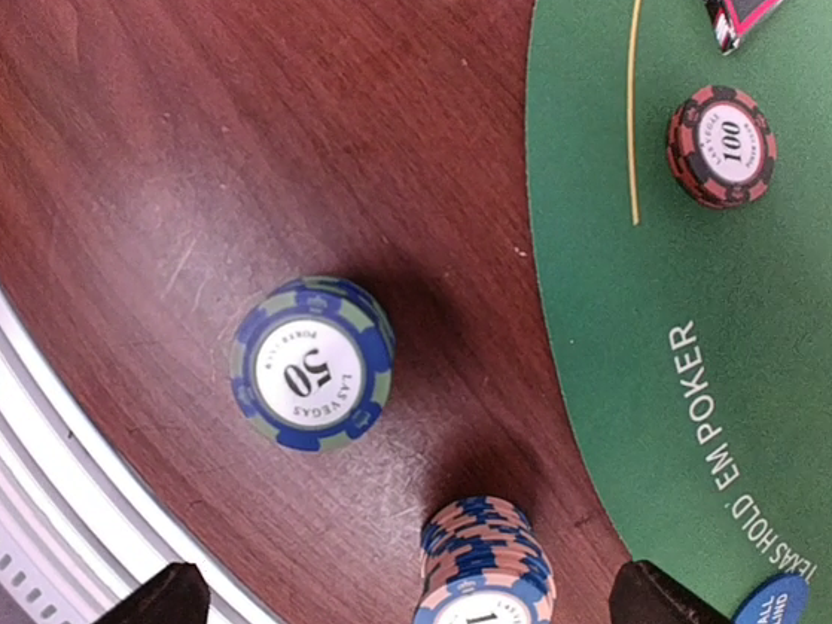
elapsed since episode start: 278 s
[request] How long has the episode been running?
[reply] It has been running for 278 s.
[request] Would a 2 centimetres advance of the TCP along its approach vector fall short of the blue disc at pixel (773, 606)?
[reply] yes
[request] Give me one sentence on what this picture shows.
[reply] A wrist or gripper camera looks down at a dark reddish wood surface with stacks of poker chips next to a green Texas Hold'em mat, with a pale metallic strip at the lower left.
[request] tcp to the metal rail at pixel (8, 469) along the approach axis, how far
[cm] A rough figure will do. Don't use digits.
[reply] seven centimetres
[request] The blue disc at pixel (773, 606): left or right of the hand?
[reply] right
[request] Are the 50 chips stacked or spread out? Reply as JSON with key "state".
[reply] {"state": "stacked"}
